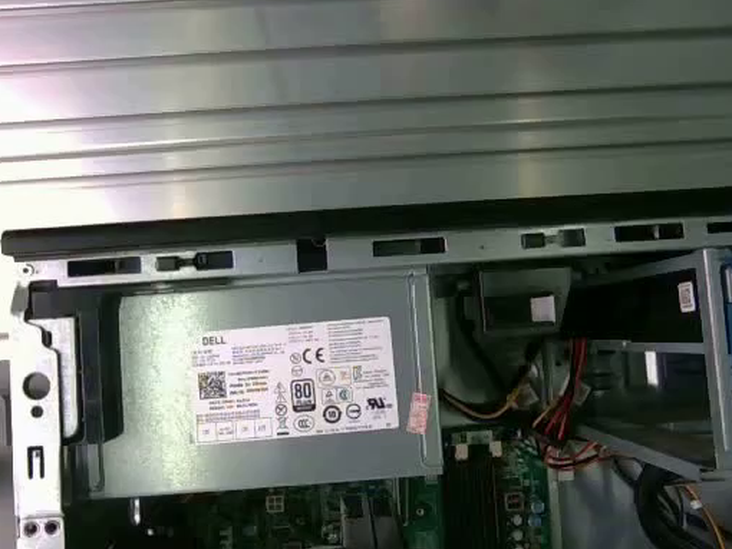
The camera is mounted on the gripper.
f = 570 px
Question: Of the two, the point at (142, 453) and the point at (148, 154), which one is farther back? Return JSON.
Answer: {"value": "point at (148, 154)"}

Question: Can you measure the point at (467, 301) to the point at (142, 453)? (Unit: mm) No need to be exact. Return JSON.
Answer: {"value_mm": 229}

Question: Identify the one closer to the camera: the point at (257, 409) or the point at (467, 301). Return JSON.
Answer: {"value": "point at (257, 409)"}

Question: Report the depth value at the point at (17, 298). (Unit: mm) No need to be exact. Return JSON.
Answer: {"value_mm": 196}

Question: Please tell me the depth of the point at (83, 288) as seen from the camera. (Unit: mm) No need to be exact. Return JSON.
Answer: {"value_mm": 201}

